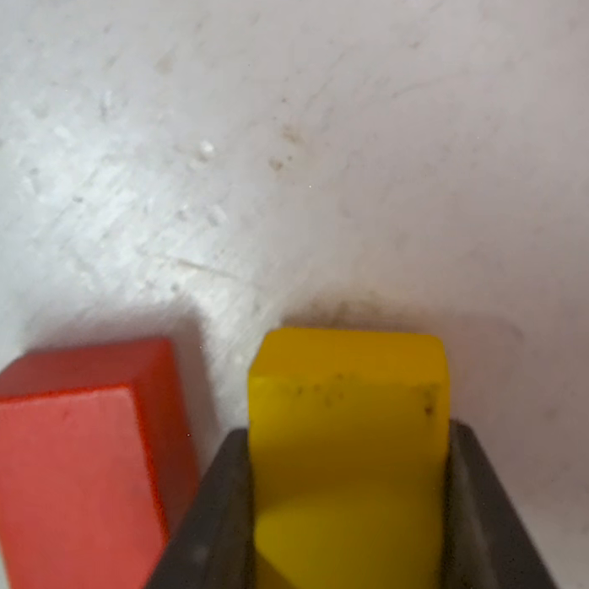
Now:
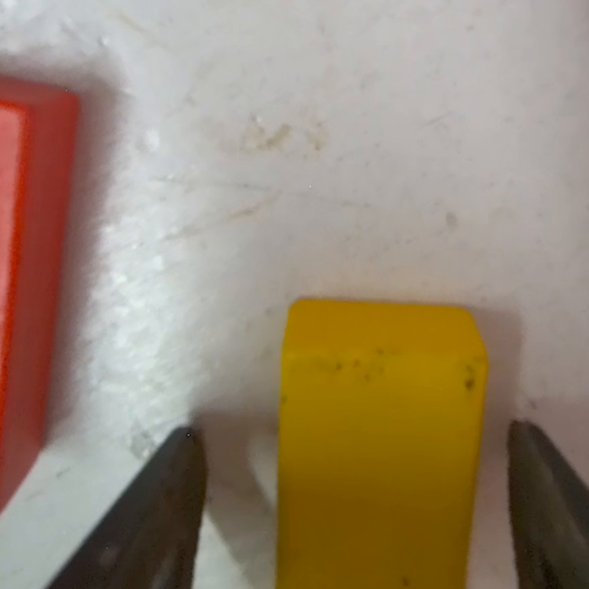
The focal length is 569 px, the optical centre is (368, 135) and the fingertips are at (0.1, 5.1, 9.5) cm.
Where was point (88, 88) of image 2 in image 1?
[174, 328]
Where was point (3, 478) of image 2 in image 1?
out of view
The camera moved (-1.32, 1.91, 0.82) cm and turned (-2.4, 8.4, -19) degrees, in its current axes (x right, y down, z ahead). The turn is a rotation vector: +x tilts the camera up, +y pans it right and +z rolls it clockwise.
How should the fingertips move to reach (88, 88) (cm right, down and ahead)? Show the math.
Same point in image 1: (174, 328)
Lens distortion: small, but non-square pixels can throw off triangulation
Depth by eye ≈ 8.6 cm
Right of the camera = (x − centre x) × depth ÷ focal length = (88 − 368) × 8.6 ÷ 569 = -4.2 cm
Down from the camera = (y − centre y) × depth ÷ focal length = (88 − 135) × 8.6 ÷ 569 = -0.7 cm
From the fingertips = (right, down, depth) − fingertips = (-4.2, -0.7, 8.6) − (0.1, 5.1, 9.5) = (-4.3, -5.8, -0.9) cm
Is that point where the fingertips would close? no
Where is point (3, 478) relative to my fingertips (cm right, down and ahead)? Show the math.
Same point in image 1: out of view, so can't triangulate
Depth by eye ≈ 8.3 cm
Right of the camera ≈ -5.3 cm
Down from the camera ≈ 4.7 cm
From the fingertips = (right, down, depth) − fingertips = (-5.3, 4.7, 8.3) − (0.1, 5.1, 9.5) = (-5.4, -0.4, -1.2) cm
Is that point where the fingertips would close? no
